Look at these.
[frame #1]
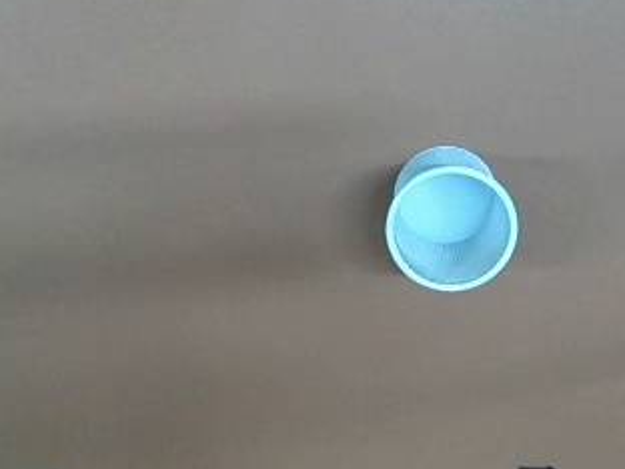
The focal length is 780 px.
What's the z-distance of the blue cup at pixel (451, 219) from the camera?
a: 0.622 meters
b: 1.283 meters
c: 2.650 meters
a
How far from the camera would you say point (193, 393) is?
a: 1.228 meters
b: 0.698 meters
b
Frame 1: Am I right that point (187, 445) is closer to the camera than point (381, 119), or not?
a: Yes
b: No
b
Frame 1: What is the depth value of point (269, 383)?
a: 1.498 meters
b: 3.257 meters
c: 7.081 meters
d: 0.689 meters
d
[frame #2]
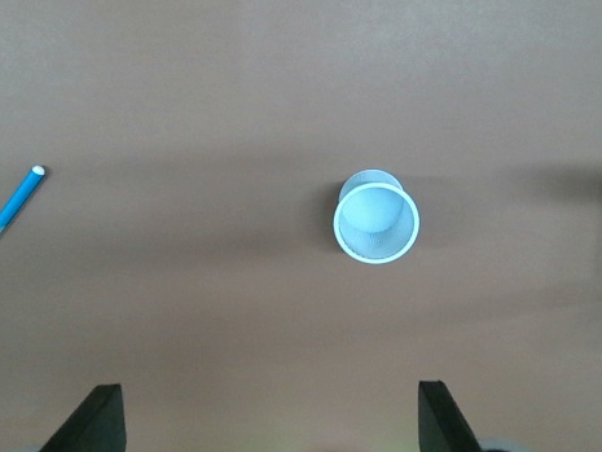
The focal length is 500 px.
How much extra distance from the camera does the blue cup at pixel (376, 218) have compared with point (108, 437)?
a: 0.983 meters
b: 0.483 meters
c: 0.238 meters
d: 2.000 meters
b
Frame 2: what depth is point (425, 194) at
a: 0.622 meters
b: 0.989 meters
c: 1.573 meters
a
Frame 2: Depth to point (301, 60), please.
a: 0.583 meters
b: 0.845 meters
a
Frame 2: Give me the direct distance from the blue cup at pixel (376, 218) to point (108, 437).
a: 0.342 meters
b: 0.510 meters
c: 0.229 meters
b
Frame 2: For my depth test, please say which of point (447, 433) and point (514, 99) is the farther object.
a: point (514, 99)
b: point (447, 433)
a
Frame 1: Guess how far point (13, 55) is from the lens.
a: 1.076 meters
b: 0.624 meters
b
